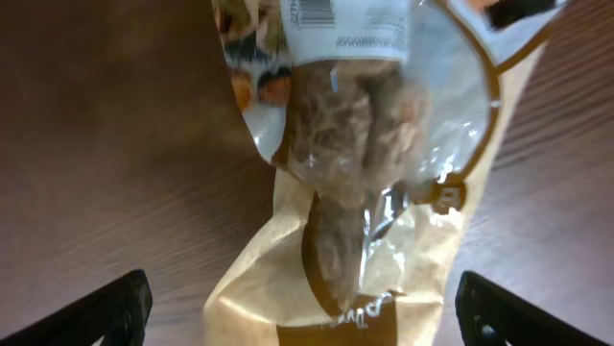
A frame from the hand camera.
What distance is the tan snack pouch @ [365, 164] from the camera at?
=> 11.4 cm, roughly.
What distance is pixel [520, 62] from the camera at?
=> 14.6 cm, roughly.
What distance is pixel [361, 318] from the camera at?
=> 15.3 cm, roughly.
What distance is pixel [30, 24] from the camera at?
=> 12.9 cm, roughly.
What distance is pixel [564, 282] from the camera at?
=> 19.1 cm, roughly.
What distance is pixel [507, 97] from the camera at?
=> 15.1 cm, roughly.
